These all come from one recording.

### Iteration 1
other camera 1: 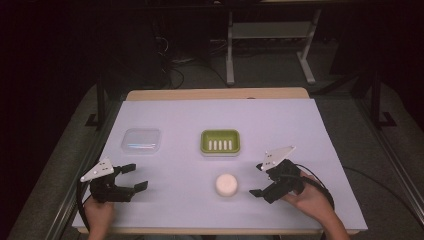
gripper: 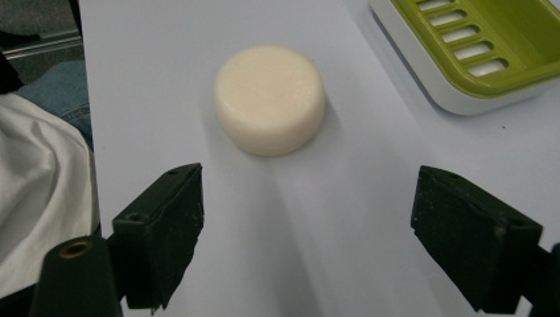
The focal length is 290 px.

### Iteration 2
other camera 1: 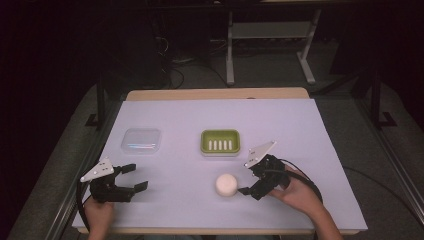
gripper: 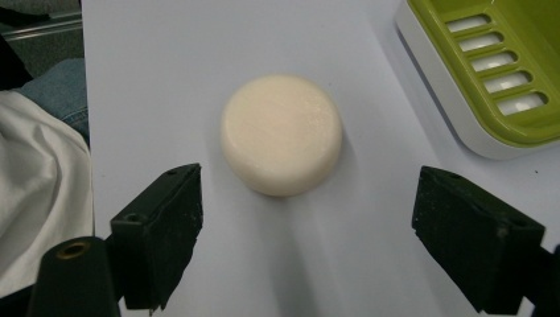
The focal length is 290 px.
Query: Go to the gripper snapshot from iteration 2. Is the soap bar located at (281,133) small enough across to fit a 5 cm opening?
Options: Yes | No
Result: No
